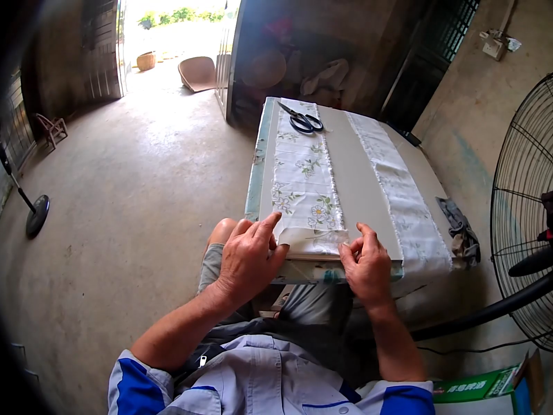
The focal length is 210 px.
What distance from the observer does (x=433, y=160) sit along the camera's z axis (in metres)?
0.746

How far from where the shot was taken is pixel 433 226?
17.56 inches

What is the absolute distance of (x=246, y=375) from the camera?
10.08 inches

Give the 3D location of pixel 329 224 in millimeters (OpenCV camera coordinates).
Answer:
(104, 33, 407)

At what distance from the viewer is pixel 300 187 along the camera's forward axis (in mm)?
453

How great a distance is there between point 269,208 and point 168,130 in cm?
151.1

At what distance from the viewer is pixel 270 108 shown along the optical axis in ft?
2.151

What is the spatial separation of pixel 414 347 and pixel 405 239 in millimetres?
243

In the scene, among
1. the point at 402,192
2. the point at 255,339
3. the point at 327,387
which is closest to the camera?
the point at 327,387

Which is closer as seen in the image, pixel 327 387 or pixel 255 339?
pixel 327 387

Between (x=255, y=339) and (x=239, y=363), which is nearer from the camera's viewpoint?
(x=239, y=363)

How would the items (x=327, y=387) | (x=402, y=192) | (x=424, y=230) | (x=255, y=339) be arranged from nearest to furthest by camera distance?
(x=327, y=387)
(x=255, y=339)
(x=424, y=230)
(x=402, y=192)

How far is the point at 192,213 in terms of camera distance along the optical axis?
1100 millimetres

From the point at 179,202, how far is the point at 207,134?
0.649 metres

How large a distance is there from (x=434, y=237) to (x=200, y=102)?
2077 millimetres

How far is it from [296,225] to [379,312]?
0.213 m

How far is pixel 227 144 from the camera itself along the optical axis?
147.3 centimetres

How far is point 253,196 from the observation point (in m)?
0.431

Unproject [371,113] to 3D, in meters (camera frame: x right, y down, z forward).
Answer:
(0.808, -0.840, 1.613)

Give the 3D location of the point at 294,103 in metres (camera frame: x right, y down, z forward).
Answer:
(0.055, -0.368, 0.687)

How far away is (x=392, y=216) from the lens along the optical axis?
0.443 metres

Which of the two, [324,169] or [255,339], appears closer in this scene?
[255,339]

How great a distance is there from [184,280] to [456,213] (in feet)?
3.650
